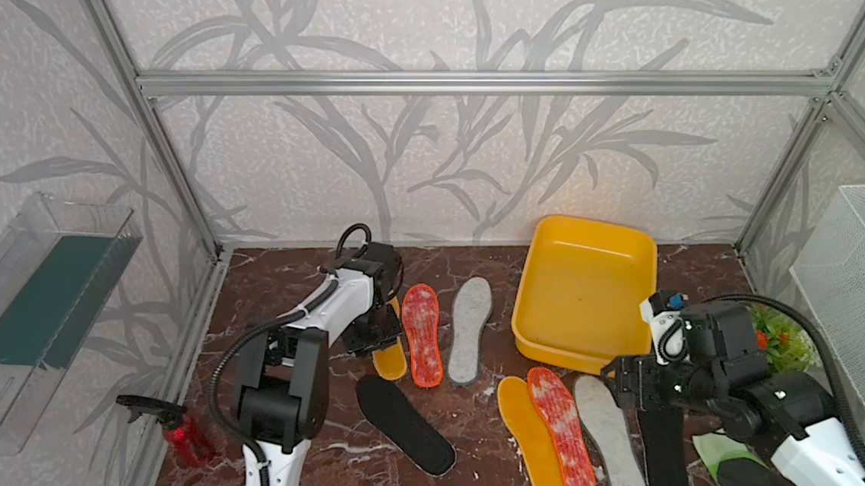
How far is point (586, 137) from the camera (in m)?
1.072
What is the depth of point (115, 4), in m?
0.866
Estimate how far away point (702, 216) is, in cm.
122.1
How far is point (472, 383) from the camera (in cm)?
101.4
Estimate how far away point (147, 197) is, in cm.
103.6
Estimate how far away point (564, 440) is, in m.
0.930
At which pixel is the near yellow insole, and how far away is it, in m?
(515, 402), 0.984 m
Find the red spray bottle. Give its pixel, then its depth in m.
(191, 451), 0.904 m
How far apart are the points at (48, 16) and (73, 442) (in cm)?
61.6
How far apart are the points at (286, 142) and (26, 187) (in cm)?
43.6
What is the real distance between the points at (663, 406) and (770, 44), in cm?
66.1
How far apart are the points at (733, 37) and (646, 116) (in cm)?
18.0
